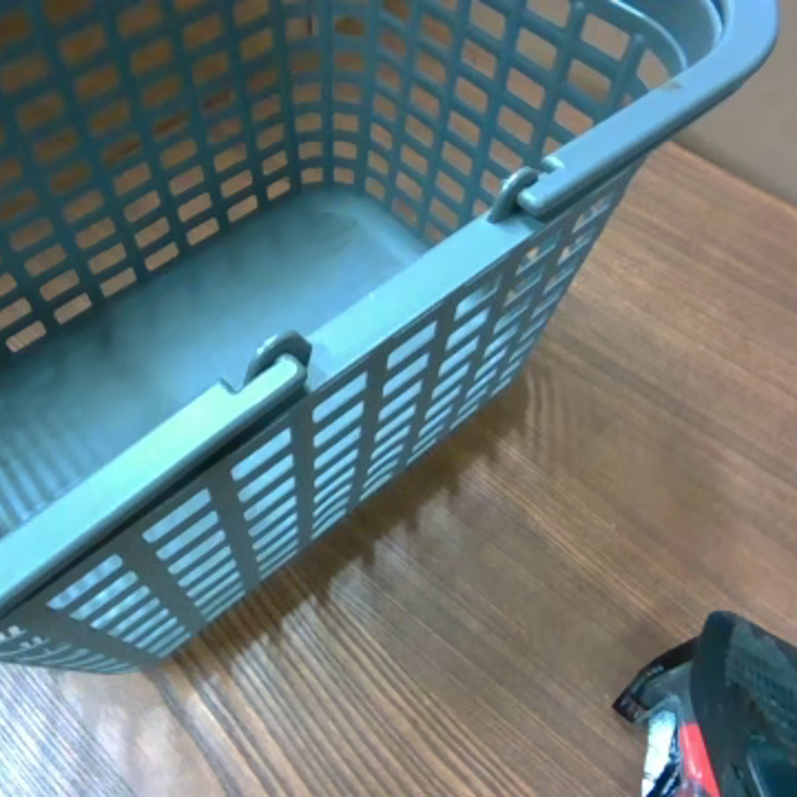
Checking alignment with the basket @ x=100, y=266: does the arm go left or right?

left

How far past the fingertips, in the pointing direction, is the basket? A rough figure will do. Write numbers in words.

forty-one centimetres

